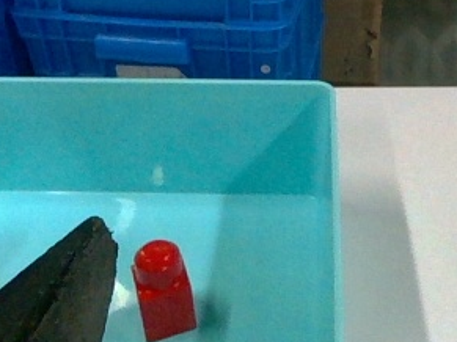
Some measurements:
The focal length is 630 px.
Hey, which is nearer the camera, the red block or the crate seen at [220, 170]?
the red block

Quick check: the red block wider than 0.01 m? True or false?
true

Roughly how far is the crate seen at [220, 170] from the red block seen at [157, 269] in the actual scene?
approx. 0.134 m

